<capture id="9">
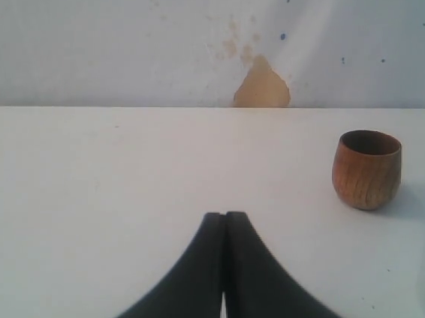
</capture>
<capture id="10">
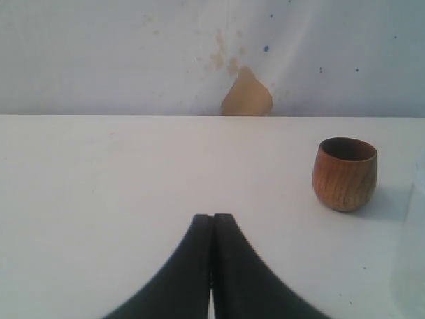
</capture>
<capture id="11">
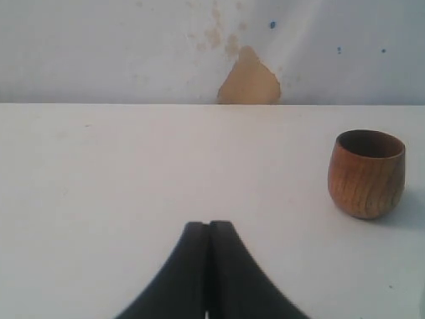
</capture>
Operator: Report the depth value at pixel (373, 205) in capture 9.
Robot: Approx. 369 mm.
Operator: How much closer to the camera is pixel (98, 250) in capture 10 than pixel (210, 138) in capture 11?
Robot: 198 mm.
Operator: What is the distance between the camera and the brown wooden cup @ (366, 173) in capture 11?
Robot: Approx. 353 mm.
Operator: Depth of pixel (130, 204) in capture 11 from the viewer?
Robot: Approx. 415 mm.
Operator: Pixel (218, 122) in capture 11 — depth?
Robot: Approx. 589 mm.
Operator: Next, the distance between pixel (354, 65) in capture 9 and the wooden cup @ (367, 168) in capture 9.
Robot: Approx. 328 mm.
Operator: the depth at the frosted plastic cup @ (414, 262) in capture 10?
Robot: Approx. 252 mm.
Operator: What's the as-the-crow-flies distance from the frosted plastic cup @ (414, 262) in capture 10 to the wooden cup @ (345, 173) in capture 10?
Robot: Approx. 116 mm.
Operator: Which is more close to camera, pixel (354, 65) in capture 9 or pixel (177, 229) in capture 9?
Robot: Pixel (177, 229) in capture 9.
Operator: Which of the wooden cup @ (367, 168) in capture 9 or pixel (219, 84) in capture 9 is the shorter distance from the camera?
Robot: The wooden cup @ (367, 168) in capture 9.
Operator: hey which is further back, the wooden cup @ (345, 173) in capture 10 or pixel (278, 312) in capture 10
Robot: The wooden cup @ (345, 173) in capture 10.
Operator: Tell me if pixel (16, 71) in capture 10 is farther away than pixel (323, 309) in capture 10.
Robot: Yes.
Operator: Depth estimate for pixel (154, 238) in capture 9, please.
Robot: Approx. 359 mm.
